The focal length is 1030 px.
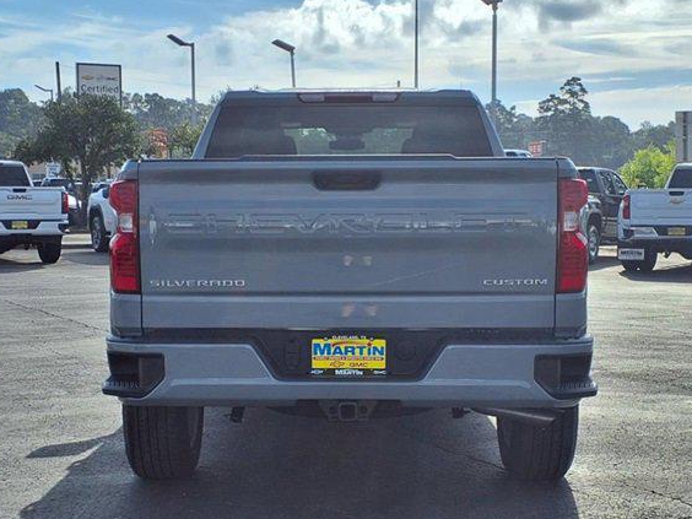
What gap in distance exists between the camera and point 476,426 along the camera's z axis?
6823mm

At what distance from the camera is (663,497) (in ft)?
16.9

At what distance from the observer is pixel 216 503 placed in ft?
16.6

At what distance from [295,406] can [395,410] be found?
52cm

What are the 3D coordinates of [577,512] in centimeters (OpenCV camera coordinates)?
(111, 121, 491)

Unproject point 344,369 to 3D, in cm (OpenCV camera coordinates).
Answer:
(-1, 50, 465)

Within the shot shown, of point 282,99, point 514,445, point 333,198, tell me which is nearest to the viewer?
point 333,198

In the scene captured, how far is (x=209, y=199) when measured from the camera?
4.51 meters

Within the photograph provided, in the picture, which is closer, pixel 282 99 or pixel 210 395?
pixel 210 395

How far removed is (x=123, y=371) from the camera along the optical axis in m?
4.67

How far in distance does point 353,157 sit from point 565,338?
1.25 metres

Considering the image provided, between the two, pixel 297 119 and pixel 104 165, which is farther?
pixel 104 165

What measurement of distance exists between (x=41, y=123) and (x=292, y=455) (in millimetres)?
35727

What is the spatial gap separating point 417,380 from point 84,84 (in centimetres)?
4901

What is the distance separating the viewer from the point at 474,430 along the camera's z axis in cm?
671

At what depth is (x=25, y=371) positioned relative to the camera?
348 inches

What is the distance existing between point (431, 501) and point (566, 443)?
76cm

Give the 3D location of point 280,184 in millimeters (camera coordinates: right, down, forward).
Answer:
(-289, -330, 4529)

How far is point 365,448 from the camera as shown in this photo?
6.16 meters

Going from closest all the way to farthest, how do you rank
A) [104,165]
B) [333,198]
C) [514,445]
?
[333,198]
[514,445]
[104,165]

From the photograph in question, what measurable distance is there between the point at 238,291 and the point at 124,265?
0.53 metres

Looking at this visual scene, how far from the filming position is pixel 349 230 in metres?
4.53

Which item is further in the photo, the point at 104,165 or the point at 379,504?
the point at 104,165
